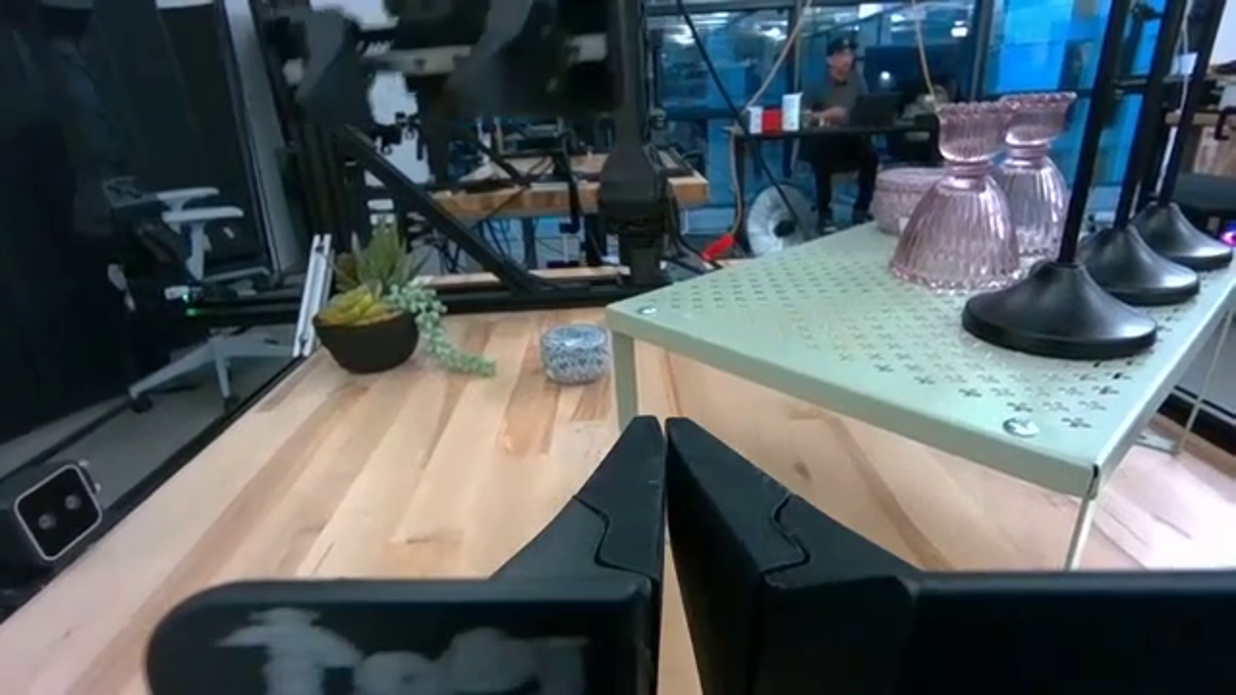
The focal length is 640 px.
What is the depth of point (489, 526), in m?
0.387
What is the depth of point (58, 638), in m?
0.322
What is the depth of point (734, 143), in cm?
341.0
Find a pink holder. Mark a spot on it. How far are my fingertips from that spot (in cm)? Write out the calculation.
Where the fingertips would meet: pixel (678, 456), depth: about 10.9 cm
Pink holder: pixel (955, 253), depth: about 31.7 cm
Forward = object depth - fingertip depth = 31.7 - 10.9 = 20.8 cm
Right of the fingertips: about 16.0 cm
Down from the fingertips: about -6.6 cm
Straight-line distance = sqrt(forward^2 + right^2 + down^2) = sqrt(20.8^2 + 16.0^2 + (-6.6)^2) = 27.1 cm
